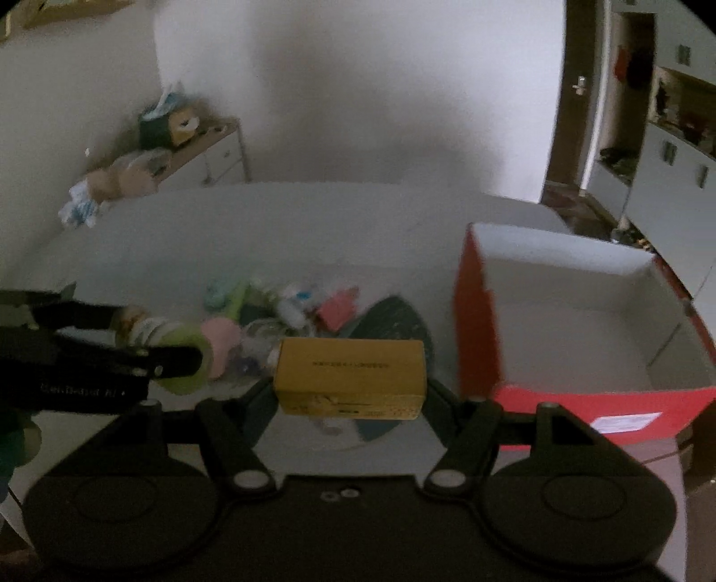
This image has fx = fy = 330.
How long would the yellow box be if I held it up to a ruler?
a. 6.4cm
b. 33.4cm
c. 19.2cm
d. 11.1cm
a
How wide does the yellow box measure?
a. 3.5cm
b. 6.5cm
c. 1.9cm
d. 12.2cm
a
